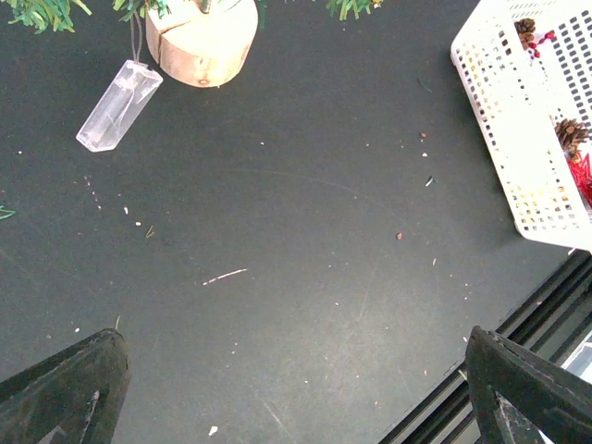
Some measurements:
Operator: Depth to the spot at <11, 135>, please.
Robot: 0.286 m.
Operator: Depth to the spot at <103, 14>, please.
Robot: 0.325 m.
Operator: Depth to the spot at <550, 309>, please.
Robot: 0.477 m.
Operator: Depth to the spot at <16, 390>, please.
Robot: 0.061 m.
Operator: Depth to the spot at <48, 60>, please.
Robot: 0.303 m.
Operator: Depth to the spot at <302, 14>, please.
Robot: 0.403 m.
